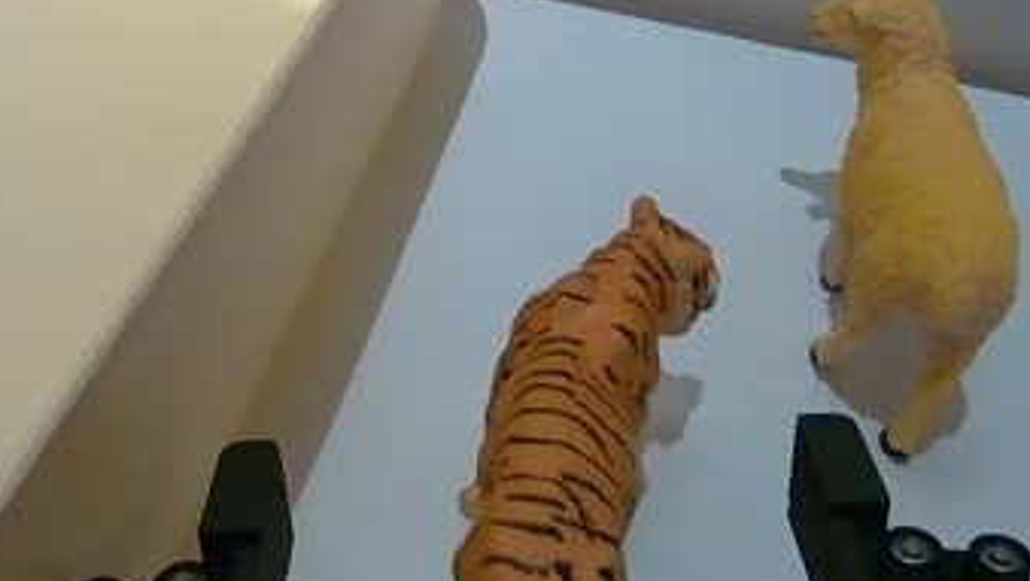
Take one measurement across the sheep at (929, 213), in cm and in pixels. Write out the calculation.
True size ≈ 3.5 cm
Edge pixels: (838, 215), (1011, 213)
Size in the image = √((1011 - 838)² + (215 - 213)²) = 173 px
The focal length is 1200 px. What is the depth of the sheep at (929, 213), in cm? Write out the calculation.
Depth = focal length · true size / size in the image = 1200 · 3.5 / 173 = 24.3 cm
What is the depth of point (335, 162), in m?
0.225
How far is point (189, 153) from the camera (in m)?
0.291
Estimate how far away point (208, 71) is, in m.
0.314
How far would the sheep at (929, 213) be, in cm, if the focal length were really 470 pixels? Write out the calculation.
Depth = focal length · true size / size in the image = 470 · 3.5 / 173 = 9.5 cm
